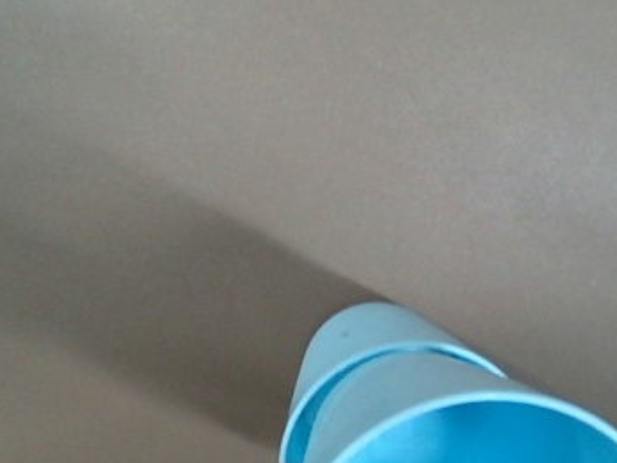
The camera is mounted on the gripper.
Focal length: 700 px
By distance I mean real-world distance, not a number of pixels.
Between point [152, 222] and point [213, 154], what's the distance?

About 3.4 centimetres, straight-line.

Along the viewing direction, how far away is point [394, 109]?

The depth is 26.1 centimetres.

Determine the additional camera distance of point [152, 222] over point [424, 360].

8.7 centimetres farther.

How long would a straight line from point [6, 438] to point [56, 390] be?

roughly 2.9 centimetres

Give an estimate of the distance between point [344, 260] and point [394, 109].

Around 6.0 centimetres, point to point.

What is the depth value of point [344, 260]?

Roughly 26.9 centimetres from the viewpoint.

